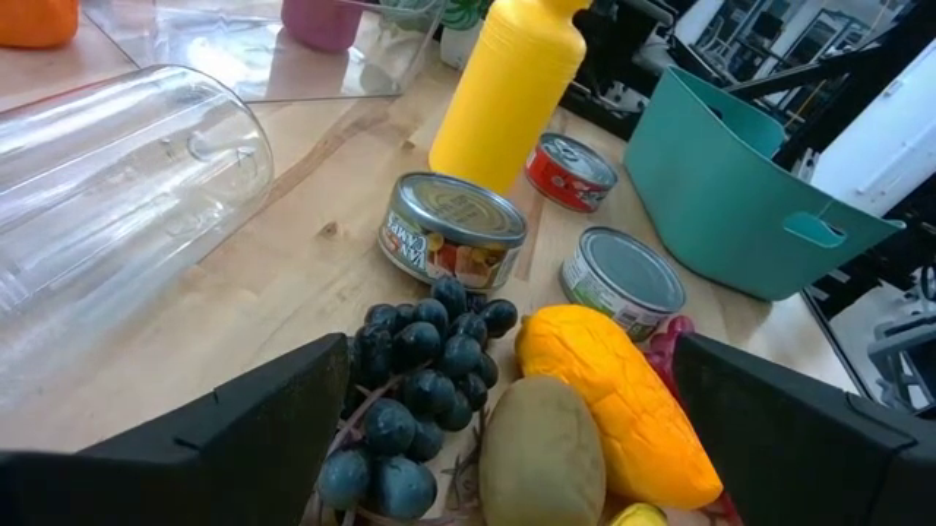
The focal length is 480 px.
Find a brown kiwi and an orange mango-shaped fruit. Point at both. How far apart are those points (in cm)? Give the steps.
Brown kiwi: pixel (541, 453), depth ~ 17.3 cm
Orange mango-shaped fruit: pixel (622, 396), depth ~ 21.0 cm
Gap across the image ~ 4.3 cm
Depth gap = 21.0 - 17.3 = 3.7 cm
Total distance = sqrt(gap across the image**2 + depth gap**2) = sqrt(4.3**2 + 3.7**2) = 5.7 cm
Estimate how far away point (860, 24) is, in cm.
330.5
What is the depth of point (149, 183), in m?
0.18
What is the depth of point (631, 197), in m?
0.53
